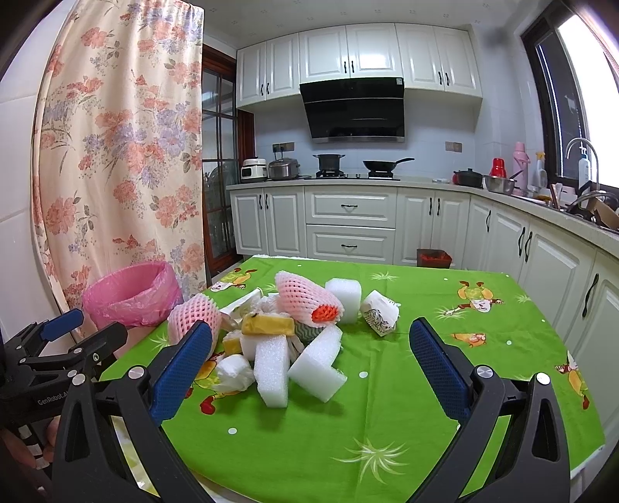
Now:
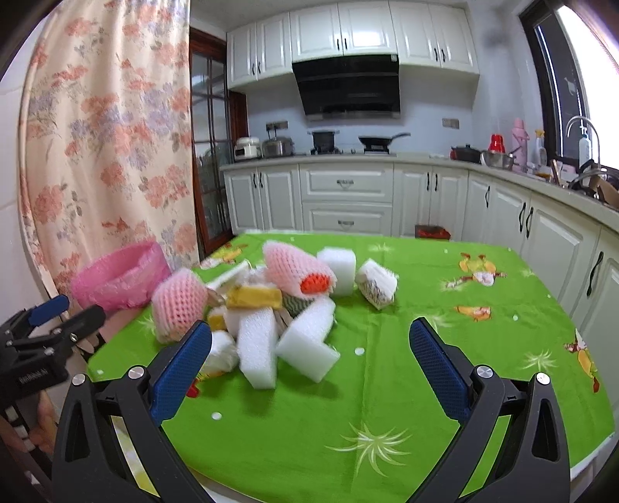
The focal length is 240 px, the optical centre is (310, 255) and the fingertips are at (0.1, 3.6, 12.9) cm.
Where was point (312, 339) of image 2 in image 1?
[321, 364]
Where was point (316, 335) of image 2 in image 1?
[325, 360]
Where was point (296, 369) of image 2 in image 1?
[306, 390]
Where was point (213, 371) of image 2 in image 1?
[229, 390]
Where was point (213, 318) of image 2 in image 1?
[228, 342]
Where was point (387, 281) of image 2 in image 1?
[389, 310]
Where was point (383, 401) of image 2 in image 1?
[384, 419]
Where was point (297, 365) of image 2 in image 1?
[307, 387]
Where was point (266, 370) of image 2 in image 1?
[281, 391]
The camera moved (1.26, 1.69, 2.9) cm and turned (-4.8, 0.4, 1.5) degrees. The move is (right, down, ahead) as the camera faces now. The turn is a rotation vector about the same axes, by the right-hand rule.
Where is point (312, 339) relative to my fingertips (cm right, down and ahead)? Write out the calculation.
In image 1: (321, 364)
Lens distortion: too large to triangulate
Depth by eye ≈ 23.2 cm
Right of the camera ≈ 0.1 cm
Down from the camera ≈ 8.5 cm
Offset = (right, down, depth) − fingertips = (0.1, 8.5, 23.2) − (0.1, 3.6, 12.9) = (0.0, 4.9, 10.3) cm
Between the fingers? no
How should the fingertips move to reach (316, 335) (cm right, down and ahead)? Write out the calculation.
In image 1: (325, 360)
Lens distortion: small
Without the rotation = (325, 360) rotated by (4.8, -0.4, -1.5) degrees = (325, 336)
Parallax in x = 325 − 316 = 9 px, too small to triangulate
Depth by eye ≈ 24.0 cm
Right of the camera ≈ 0.6 cm
Down from the camera ≈ 8.3 cm
Offset = (right, down, depth) − fingertips = (0.6, 8.3, 24.0) − (0.1, 3.6, 12.9) = (0.5, 4.7, 11.1) cm
Between the fingers? no
